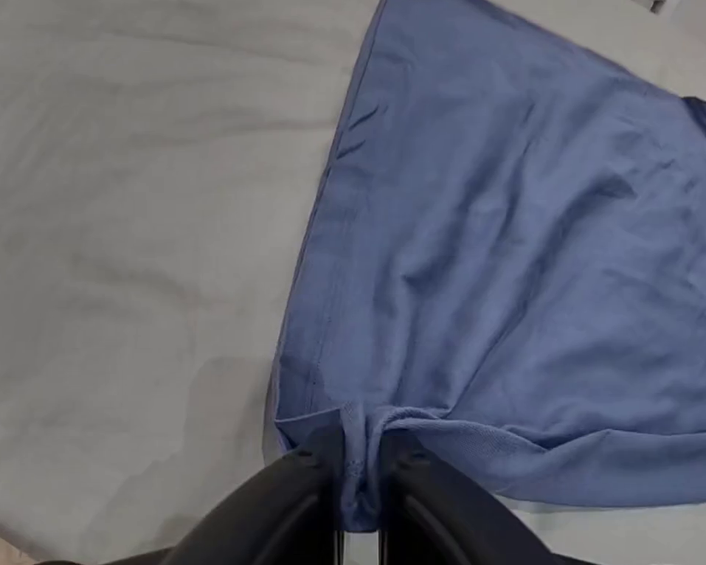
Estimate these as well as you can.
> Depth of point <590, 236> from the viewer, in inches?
About 8.7 in from the camera.
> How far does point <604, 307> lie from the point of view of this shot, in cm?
About 19.8 cm.
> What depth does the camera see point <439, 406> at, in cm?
It's roughly 17.4 cm from the lens.
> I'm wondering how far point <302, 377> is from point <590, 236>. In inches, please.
Somewhere around 7.1 in.
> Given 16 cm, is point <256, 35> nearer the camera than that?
No
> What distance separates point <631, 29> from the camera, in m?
Approximately 0.569 m.
